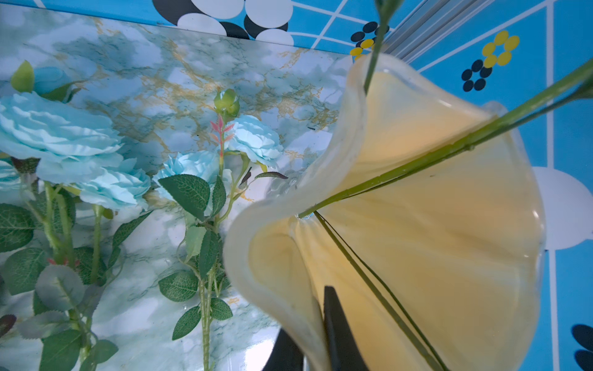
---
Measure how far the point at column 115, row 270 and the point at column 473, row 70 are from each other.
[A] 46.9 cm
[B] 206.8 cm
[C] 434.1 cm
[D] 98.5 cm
A
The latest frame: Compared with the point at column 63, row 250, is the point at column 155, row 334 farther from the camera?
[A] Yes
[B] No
A
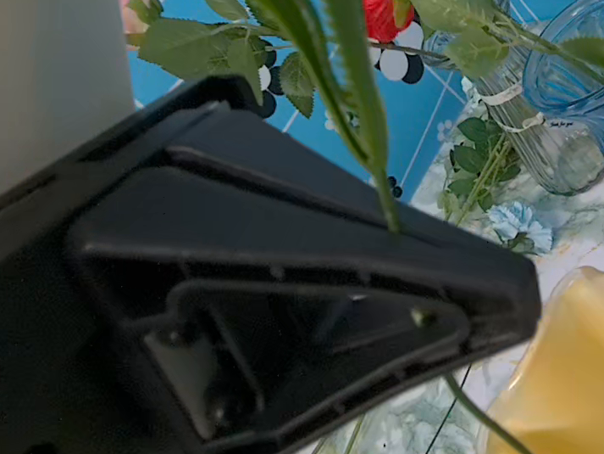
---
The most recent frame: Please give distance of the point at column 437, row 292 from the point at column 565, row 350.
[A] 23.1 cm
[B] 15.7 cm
B
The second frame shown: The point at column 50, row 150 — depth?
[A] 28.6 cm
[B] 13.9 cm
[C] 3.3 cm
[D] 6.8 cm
B
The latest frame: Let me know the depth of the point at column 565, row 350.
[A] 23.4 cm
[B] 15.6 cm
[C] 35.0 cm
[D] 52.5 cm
A
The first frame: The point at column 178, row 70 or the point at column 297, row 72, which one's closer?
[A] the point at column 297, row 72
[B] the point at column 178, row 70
B
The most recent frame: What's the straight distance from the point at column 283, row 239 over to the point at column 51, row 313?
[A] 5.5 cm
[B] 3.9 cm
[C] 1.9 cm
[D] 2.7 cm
B
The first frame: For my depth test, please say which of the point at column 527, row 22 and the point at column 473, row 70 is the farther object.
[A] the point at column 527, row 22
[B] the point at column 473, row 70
B
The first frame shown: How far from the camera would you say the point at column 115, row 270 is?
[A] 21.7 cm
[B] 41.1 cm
A
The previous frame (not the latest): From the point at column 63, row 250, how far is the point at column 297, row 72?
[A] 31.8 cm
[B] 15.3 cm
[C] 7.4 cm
A
